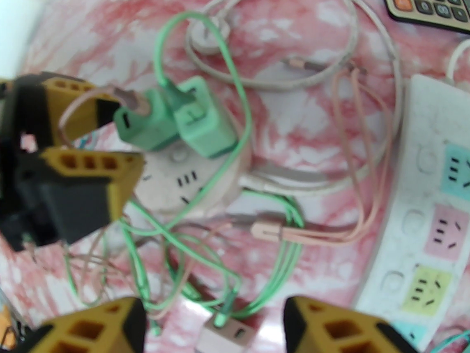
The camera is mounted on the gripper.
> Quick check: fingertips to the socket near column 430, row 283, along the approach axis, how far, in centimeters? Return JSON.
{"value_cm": 2.3}
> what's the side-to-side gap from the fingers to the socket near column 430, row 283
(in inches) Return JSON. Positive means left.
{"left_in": -5.6}
